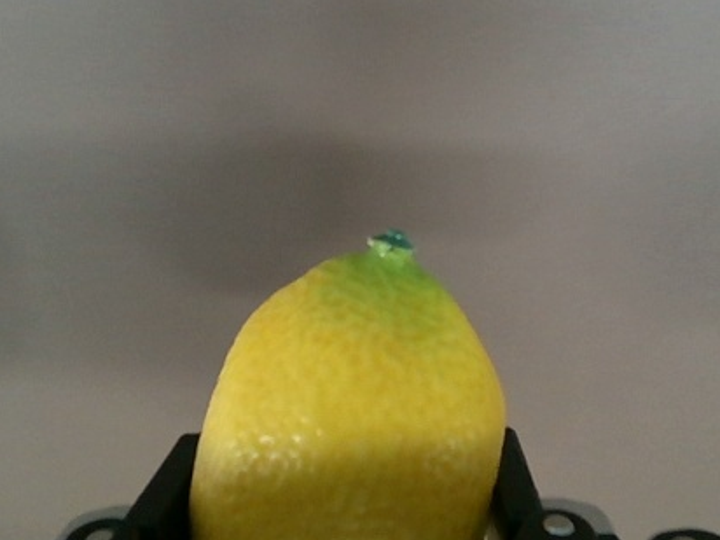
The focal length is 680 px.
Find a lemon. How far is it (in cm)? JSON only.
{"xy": [346, 460], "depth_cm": 11.7}
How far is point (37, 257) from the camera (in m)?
0.330
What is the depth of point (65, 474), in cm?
39.8
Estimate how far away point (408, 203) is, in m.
0.287
